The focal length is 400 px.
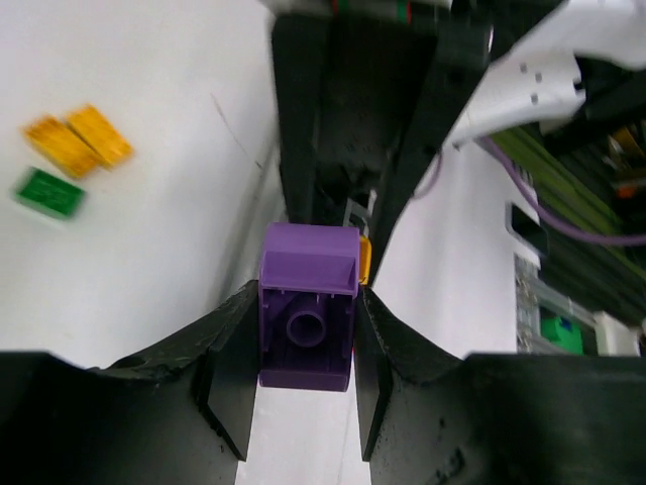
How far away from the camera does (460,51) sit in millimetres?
143

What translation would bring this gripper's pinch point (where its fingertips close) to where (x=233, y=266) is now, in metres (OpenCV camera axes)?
(-0.100, 0.007, 0.321)

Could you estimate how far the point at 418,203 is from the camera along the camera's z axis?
2.271ft

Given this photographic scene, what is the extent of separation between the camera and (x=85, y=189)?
0.400m

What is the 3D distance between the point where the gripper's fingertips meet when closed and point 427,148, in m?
0.080

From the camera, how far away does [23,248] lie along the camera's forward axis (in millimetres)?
357

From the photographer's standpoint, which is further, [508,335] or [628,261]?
[628,261]

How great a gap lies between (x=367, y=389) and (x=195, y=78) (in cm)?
52.3

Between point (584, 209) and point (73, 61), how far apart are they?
362.9 centimetres

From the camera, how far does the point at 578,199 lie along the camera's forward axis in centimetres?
314.6

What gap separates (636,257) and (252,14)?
395.4cm

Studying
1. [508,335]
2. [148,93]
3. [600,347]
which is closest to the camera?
[148,93]

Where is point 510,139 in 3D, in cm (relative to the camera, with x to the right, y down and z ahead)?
(131.6, -74.6, 276.9)

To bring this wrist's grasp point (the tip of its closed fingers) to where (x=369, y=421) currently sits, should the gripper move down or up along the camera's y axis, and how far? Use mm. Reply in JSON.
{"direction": "down", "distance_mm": 19}

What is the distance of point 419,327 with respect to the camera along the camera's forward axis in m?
0.608

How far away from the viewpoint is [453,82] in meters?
0.148

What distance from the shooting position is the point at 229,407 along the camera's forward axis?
0.090 m

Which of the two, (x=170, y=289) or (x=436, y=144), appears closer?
(x=436, y=144)

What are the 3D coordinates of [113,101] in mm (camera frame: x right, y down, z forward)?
(-235, -162, 441)

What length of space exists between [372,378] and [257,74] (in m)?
0.576

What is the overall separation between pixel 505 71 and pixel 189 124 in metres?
0.365

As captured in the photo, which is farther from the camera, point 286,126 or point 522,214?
point 522,214

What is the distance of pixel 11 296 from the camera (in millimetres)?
342

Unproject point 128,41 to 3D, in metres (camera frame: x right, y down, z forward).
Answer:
(-0.234, -0.246, 0.472)

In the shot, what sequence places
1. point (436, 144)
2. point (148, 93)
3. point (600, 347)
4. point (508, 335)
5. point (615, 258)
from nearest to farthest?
point (436, 144)
point (148, 93)
point (508, 335)
point (600, 347)
point (615, 258)

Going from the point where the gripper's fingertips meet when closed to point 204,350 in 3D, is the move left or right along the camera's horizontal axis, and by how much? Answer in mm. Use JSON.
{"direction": "left", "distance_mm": 18}

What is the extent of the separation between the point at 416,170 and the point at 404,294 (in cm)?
45.6
